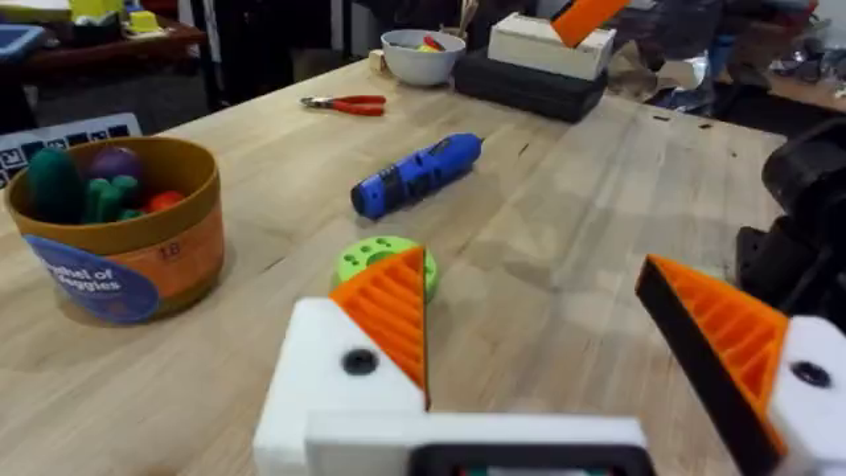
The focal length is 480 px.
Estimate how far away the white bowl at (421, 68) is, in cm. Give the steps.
Actual size ≈ 12.7 cm
Edges: (385, 57), (458, 57)
Size in the image = 458 − 385 = 73 px
Distance from the camera = focal length × actual size ÷ size in the image = 480 × 12.7 ÷ 73 = 83.5 cm
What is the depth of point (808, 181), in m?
0.355
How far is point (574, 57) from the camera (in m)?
0.776
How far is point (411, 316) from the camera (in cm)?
15.8
